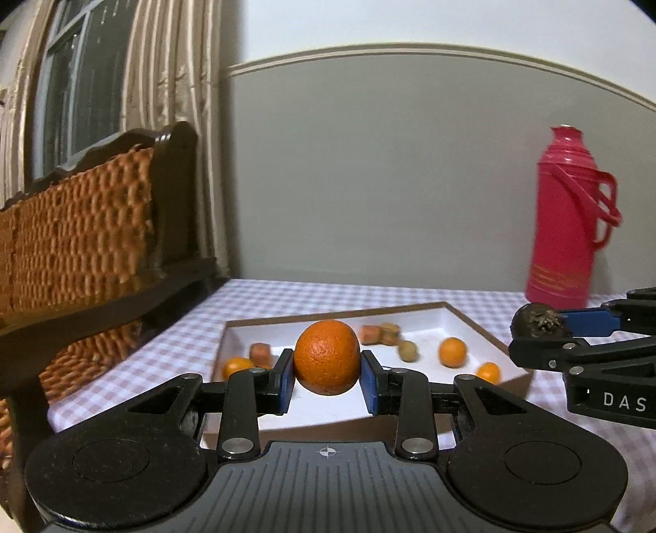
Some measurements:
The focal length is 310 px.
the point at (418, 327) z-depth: 0.45 m
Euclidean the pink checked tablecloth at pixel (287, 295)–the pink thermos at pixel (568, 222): 0.58 m
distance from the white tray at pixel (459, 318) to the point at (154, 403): 0.41 m
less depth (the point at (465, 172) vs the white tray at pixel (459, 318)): the white tray at pixel (459, 318)
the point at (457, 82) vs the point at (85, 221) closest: the point at (457, 82)
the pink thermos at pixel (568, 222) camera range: 0.43 m
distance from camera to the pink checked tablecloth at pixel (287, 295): 0.62 m
